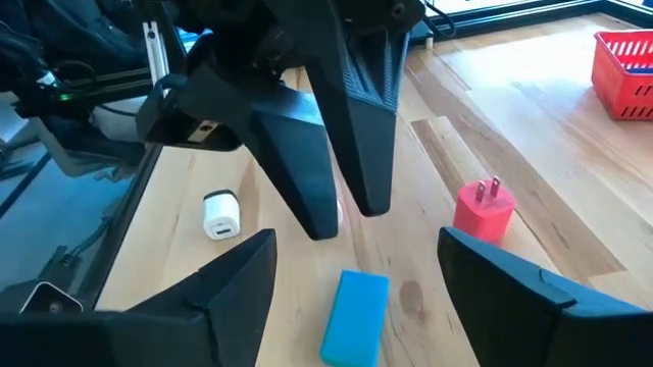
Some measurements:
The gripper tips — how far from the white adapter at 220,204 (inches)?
It measures 8in.
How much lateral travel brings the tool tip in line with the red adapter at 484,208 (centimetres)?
My estimate is 10cm to the right.
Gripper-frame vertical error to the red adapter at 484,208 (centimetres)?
Move the gripper 5cm down.
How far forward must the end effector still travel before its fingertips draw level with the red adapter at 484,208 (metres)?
0.12m forward.
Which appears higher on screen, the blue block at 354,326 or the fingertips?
The fingertips are higher in the photo.
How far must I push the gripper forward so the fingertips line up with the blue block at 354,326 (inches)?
Looks like 3in.
